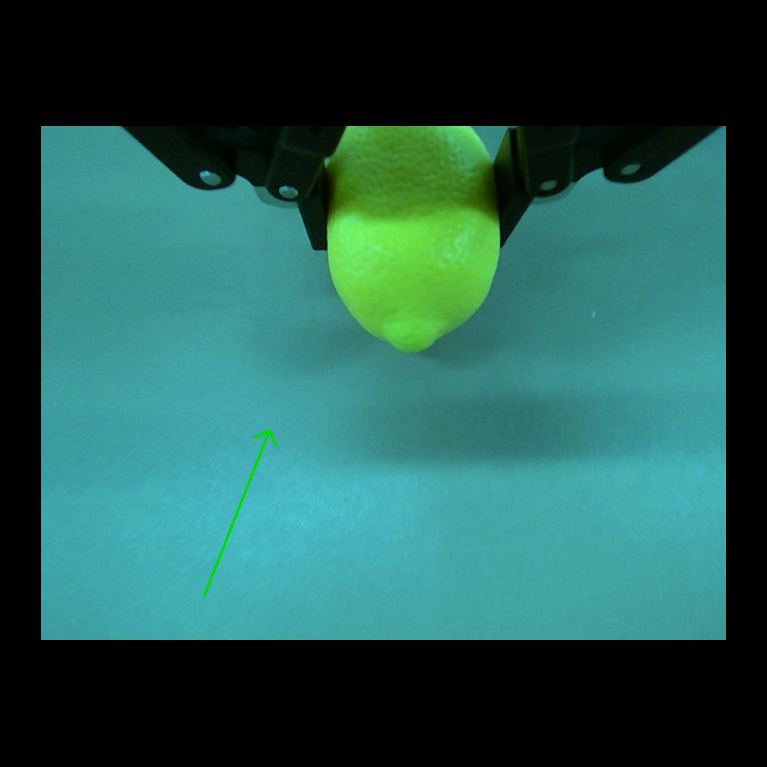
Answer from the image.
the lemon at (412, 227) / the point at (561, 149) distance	4.5 cm.
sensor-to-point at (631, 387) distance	19.3 cm.
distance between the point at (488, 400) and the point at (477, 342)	2.8 cm.
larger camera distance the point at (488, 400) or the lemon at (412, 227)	The point at (488, 400).
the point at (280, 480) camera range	18.4 cm.
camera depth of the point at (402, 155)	12.2 cm.
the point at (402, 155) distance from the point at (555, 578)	17.4 cm.
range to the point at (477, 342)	19.7 cm.
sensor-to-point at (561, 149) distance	9.4 cm.
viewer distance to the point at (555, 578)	17.5 cm.
